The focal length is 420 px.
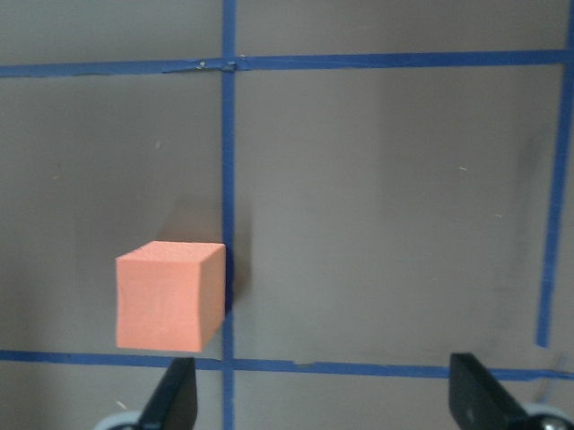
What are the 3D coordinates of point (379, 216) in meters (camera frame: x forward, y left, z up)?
(0.316, -0.069, 0.000)

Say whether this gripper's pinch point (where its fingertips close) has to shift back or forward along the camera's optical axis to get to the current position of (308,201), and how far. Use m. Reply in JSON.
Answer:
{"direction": "forward", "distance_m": 0.159}

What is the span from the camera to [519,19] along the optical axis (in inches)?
11.35

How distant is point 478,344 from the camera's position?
0.322m

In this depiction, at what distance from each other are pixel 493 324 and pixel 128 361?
0.296 metres

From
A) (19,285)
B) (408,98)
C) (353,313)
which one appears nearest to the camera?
(408,98)

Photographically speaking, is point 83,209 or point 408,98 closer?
point 408,98

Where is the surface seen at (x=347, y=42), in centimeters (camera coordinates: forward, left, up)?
(30.1, -4.3, 12.6)

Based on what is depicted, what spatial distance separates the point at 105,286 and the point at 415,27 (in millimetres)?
312

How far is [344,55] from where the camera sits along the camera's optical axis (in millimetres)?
302

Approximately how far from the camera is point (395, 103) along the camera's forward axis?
304 mm

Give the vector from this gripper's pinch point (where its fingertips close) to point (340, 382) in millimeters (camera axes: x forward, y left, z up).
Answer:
(176, -30, -76)

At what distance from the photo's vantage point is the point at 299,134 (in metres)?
0.313

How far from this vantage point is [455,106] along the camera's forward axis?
300 mm

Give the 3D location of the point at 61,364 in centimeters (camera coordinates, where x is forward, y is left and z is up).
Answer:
(35.6, 19.5, -12.7)

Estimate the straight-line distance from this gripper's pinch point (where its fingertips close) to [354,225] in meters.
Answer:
0.170

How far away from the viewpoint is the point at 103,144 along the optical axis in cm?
32.8

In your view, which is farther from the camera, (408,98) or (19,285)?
(19,285)

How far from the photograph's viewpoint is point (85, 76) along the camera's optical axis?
1.056 ft

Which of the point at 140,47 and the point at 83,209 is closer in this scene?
the point at 140,47

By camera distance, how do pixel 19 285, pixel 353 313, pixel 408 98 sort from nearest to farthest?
1. pixel 408 98
2. pixel 353 313
3. pixel 19 285

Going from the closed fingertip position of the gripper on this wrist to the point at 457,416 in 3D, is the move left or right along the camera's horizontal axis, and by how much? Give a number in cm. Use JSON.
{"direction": "right", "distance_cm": 4.5}

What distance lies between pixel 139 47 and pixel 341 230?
0.207 m

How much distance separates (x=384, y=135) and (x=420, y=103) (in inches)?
1.33

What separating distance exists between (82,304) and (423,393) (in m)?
0.289

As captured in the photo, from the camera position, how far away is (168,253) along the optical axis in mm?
295

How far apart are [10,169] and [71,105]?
2.98 inches
